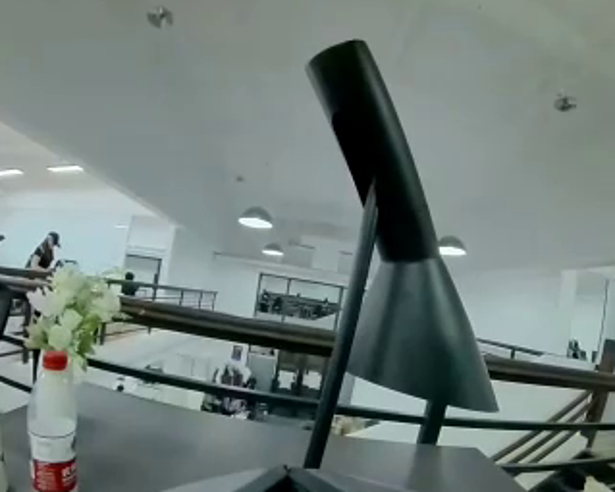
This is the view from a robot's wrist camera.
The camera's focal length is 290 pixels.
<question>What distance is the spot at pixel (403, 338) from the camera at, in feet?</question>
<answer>0.6 feet</answer>
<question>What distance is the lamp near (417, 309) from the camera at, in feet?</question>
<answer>0.6 feet</answer>
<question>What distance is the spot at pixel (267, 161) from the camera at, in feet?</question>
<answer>14.9 feet</answer>
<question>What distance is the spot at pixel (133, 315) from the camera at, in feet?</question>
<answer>2.5 feet</answer>
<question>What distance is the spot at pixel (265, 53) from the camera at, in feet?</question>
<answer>9.3 feet</answer>
